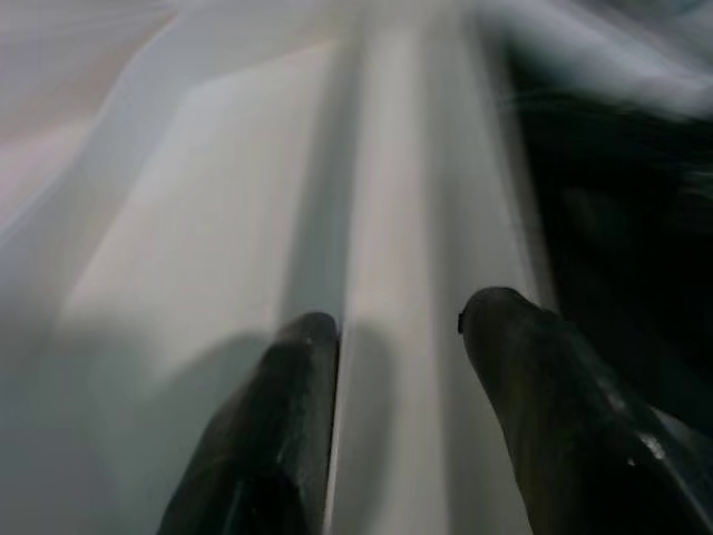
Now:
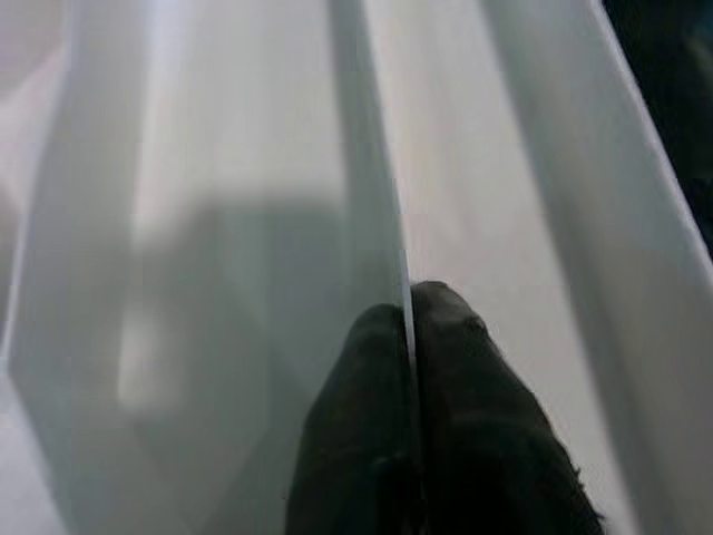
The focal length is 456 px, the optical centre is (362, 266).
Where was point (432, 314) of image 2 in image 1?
on the gripper
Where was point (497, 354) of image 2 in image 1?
on the gripper
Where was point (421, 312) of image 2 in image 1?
on the gripper
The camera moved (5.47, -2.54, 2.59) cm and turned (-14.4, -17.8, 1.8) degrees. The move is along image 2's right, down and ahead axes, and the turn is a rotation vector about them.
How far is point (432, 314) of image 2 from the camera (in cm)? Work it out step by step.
Match in image 1: it moves with the camera, so can't triangulate
Depth by eye ~ 7.8 cm
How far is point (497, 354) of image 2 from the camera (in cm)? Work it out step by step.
Match in image 1: it moves with the camera, so can't triangulate
Depth by eye ~ 7.0 cm
